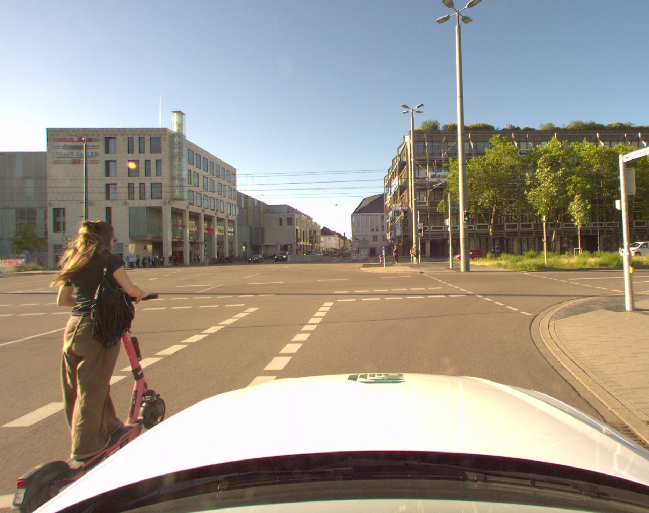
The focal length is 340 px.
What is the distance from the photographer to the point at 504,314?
23.0 ft

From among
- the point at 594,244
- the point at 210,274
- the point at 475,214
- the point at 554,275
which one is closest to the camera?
the point at 554,275

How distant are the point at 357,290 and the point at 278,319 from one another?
4838mm

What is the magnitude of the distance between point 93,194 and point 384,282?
57.0 metres

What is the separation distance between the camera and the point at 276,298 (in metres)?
10.7

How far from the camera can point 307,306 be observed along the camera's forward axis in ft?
29.6

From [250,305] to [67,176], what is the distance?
6059 cm

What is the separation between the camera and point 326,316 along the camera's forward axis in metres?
7.67

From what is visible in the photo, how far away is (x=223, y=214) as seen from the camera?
7455cm

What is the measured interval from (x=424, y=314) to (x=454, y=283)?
5899mm

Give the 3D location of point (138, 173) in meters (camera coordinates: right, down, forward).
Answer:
(-27.73, -12.50, 55.67)

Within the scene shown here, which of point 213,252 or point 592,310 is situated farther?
point 213,252

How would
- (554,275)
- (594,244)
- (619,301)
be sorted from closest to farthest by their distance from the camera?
(619,301) → (554,275) → (594,244)

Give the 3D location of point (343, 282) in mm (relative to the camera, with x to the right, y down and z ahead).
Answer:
(912, 1090, 14838)

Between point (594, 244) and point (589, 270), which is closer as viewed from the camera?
point (589, 270)

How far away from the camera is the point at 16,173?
2253 inches

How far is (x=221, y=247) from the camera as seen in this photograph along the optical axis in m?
80.7

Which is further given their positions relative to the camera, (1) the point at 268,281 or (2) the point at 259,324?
(1) the point at 268,281

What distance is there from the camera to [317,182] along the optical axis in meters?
26.6

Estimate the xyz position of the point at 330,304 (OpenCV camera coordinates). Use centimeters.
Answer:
(20, 128, 922)

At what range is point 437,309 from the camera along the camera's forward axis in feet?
25.6

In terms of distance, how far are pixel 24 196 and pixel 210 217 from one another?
87.8 ft

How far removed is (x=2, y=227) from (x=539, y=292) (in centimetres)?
7227
